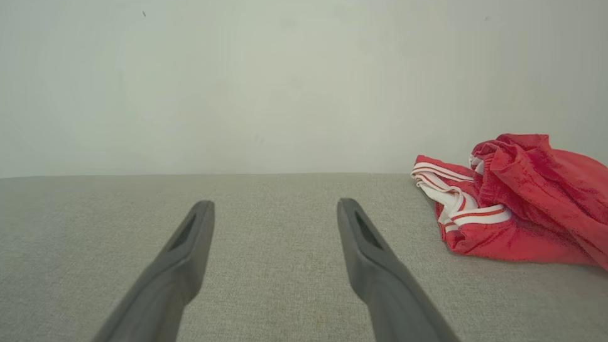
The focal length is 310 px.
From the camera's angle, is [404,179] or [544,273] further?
[404,179]

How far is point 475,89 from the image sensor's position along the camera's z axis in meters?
0.56

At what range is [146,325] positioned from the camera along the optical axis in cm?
6.0

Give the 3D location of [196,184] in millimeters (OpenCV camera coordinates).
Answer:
(-159, 20, 444)

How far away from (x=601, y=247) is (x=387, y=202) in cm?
19.4

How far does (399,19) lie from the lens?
529mm

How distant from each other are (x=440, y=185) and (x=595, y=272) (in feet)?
0.54

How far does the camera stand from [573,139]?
57.7 centimetres

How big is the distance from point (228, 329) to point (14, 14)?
0.74 m

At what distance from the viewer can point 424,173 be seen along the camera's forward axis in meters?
0.41

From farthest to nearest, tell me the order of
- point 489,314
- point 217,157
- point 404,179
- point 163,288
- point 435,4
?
point 217,157, point 435,4, point 404,179, point 489,314, point 163,288

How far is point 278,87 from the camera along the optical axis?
0.58 meters

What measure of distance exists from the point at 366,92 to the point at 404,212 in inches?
11.45

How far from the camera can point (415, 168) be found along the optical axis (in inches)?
16.61

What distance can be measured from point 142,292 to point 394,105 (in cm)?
57.1

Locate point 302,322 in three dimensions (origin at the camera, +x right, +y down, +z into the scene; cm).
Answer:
(-0.1, 11.5, 22.3)

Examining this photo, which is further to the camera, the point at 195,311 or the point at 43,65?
the point at 43,65

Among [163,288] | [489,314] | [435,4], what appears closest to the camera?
[163,288]

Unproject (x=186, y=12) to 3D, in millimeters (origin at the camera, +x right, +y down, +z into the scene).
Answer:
(-205, -274, 545)

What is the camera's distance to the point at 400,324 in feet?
0.22

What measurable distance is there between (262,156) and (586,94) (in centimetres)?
58.7

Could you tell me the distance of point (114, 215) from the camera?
360 mm

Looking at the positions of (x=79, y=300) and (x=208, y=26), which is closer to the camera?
(x=79, y=300)
